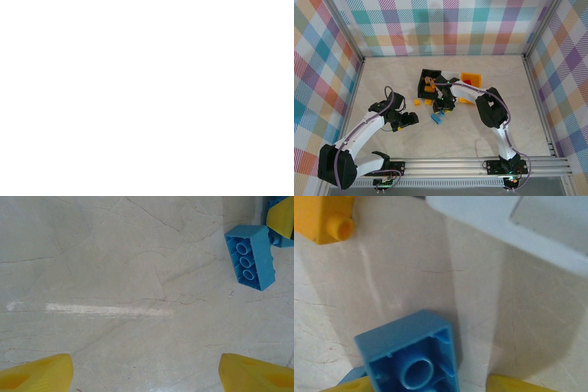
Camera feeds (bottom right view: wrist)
The end effector reaches the yellow-orange lego at (318, 218) with its fingertips after moving 4.0 centimetres to the left, 7.3 centimetres up and 0.5 centimetres forward.
In the end effector's own frame, reaching the blue lego at (415, 381) takes a move of 0.7 centimetres to the left, 1.7 centimetres up and 1.4 centimetres back.
The separation between the fingertips and the white bin at (505, 220) measures 7.6 centimetres.
